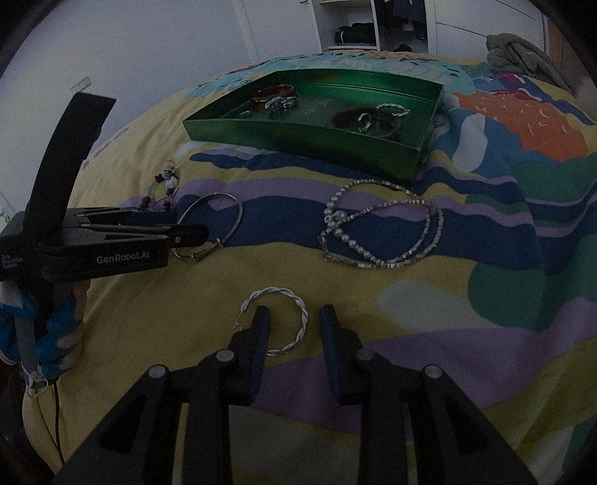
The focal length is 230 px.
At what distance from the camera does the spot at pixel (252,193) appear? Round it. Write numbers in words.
eighteen centimetres
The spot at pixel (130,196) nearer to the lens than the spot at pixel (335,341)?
no
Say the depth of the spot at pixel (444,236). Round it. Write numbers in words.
eleven centimetres
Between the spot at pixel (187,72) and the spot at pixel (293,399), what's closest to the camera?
the spot at pixel (293,399)
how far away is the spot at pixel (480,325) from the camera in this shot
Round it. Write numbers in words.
eight centimetres
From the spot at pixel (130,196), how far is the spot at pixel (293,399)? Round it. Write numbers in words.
thirty centimetres
